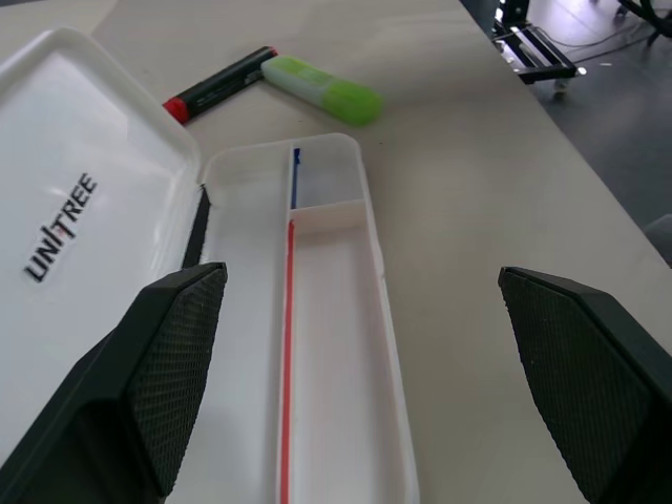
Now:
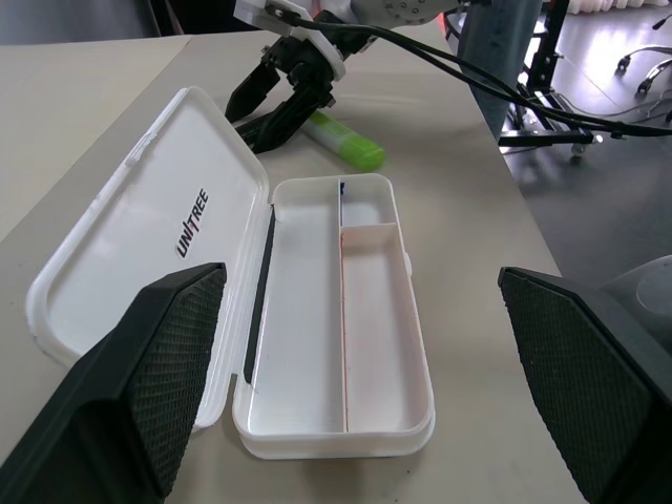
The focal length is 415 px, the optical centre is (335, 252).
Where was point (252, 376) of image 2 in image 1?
hidden
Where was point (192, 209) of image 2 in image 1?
[63, 206]
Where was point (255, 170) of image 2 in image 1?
[179, 140]
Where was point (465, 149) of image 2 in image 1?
[447, 87]
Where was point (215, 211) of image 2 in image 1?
[108, 204]
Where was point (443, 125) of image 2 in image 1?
[417, 60]
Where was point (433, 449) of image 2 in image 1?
out of view
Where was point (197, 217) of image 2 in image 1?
[73, 217]
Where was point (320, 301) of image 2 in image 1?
[271, 313]
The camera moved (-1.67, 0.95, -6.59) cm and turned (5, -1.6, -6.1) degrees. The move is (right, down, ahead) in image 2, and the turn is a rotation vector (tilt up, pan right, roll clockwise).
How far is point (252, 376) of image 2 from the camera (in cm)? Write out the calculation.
In image 1: hidden, so can't triangulate
Depth by eye ≈ 20.0 cm
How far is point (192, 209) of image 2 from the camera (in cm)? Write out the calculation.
In image 1: (63, 206)
Lens distortion: small
With the camera's turn undone = (63, 206) rotated by (-5, 1.6, 6.1) degrees = (86, 216)
Parallax in x = 86 − 192 = -106 px
Pixels from centre = 86 − 335 = -249 px
Depth = (focal length × move right − pixels from centre × move ahead) ÷ parallax = (415 × (-1.67) − (-249) × (-6.59)) ÷ (-106) = (-693.05 − 1640.91) ÷ (-106) = -2333.96 ÷ (-106) = 22.0 cm
